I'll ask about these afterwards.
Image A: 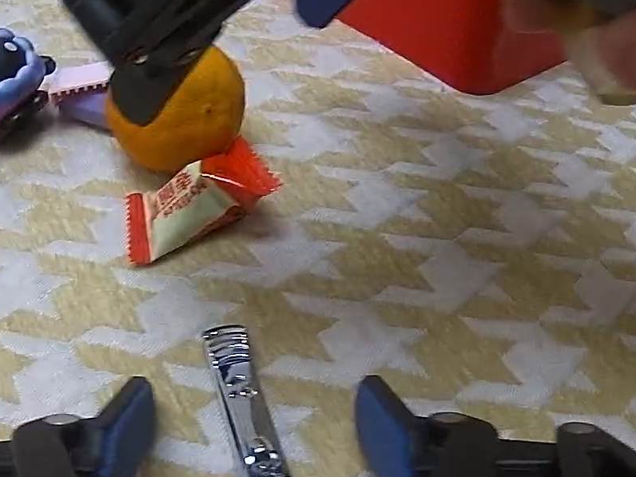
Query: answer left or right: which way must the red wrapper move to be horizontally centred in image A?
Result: right
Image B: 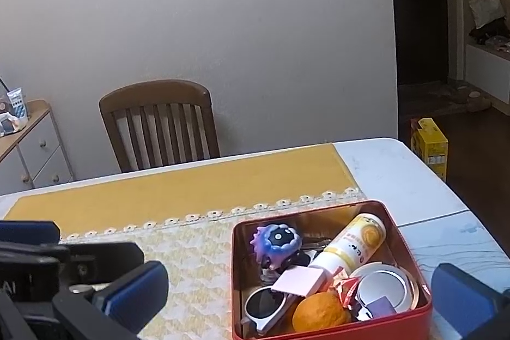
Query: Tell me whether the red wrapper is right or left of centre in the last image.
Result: right
